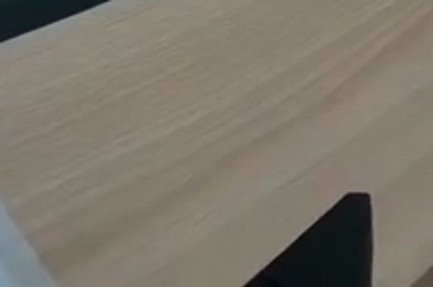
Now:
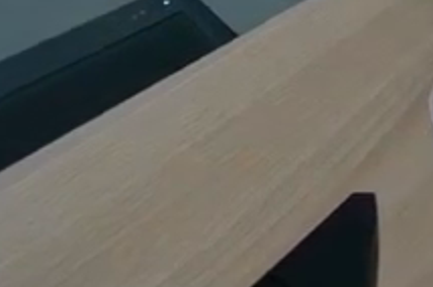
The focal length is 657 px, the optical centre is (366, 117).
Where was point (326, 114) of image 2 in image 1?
[342, 13]
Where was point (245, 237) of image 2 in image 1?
[257, 106]
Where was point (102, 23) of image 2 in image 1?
out of view
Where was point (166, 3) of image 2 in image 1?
out of view
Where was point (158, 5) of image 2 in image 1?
out of view
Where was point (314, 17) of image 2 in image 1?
out of view
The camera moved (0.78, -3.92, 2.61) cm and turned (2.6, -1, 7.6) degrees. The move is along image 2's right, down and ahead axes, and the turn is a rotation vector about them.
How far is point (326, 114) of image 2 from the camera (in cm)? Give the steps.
In image 1: (342, 13)
Lens distortion: small
With the camera's turn undone = (342, 13) rotated by (-2.6, 1, -7.6) degrees = (342, 47)
Disparity in y = 47 - 114 = -67 px
Pixels from centre = 47 - 117 = -70 px
Depth = (focal length · move down - pixels from centre · move ahead) / disparity = (657 · (-3.92) - (-70) · 2.61) / (-67) = (-2575.44 - (-182.7)) / (-67) = -2392.74 / (-67) = 35.7 cm
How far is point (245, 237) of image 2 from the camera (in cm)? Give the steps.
In image 1: (257, 106)
Lens distortion: small
With the camera's turn undone = (257, 106) rotated by (-2.6, 1, -7.6) degrees = (270, 149)
Disparity in y = 149 - 237 = -88 px
Pixels from centre = 149 - 117 = 32 px
Depth = (focal length · move down - pixels from centre · move ahead) / disparity = (657 · (-3.92) - 32 · 2.61) / (-88) = (-2575.44 - 83.52) / (-88) = -2658.96 / (-88) = 30.2 cm
